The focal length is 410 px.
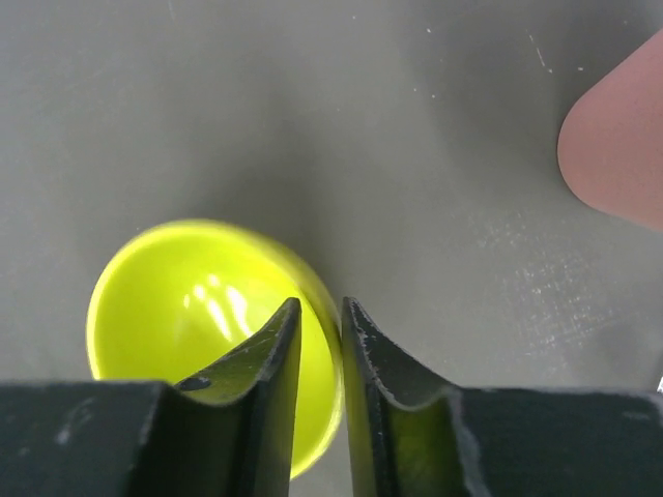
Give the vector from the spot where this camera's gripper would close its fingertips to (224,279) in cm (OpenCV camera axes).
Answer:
(-4.4, -0.8, 3.1)

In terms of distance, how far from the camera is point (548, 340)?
0.19 meters

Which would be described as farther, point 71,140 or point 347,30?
point 71,140

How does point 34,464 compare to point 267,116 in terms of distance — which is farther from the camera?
point 267,116

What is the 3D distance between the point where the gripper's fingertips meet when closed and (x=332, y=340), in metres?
0.01

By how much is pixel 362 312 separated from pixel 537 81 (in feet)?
0.44

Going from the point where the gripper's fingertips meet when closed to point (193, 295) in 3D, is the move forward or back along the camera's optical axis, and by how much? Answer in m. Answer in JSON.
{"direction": "forward", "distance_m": 0.034}

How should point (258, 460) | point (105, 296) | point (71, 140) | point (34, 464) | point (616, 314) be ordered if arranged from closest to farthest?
point (34, 464) < point (258, 460) < point (105, 296) < point (616, 314) < point (71, 140)

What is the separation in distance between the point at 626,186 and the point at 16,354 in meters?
0.32

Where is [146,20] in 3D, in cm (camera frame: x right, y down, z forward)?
(-9.2, -11.6, 20.0)

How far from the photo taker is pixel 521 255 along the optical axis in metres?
0.19

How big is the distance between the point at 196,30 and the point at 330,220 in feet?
0.37

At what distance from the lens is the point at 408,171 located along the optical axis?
191 mm

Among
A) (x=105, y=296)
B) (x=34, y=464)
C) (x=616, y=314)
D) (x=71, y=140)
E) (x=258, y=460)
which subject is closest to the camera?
(x=34, y=464)

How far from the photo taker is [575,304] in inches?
7.39

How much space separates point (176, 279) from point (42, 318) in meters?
0.12

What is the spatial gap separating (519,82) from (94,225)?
22.7cm

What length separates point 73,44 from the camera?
0.21 m

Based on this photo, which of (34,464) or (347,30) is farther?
(347,30)

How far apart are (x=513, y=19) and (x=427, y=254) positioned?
110mm

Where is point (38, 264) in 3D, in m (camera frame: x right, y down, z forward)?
(-0.169, 0.007, 0.232)

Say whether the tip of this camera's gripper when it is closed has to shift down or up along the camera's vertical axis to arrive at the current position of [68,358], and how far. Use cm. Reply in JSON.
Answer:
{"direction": "down", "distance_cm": 4.3}

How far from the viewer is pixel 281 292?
17.4 centimetres

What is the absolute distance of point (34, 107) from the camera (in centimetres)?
21.7

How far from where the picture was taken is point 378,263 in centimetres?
20.0

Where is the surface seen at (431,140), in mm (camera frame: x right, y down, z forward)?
(46, -52, 187)

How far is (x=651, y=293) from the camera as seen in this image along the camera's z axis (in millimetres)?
182
